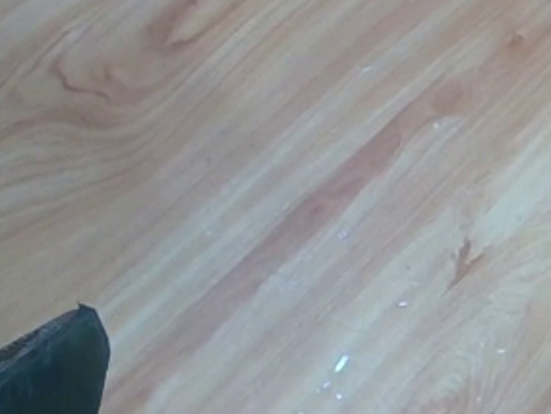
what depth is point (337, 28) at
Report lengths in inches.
14.5 in

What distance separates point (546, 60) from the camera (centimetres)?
40.2 cm

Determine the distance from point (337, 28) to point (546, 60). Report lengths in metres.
0.110 m

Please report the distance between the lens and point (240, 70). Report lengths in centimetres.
35.2 cm

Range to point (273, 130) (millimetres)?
353 mm

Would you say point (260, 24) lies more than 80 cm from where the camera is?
no

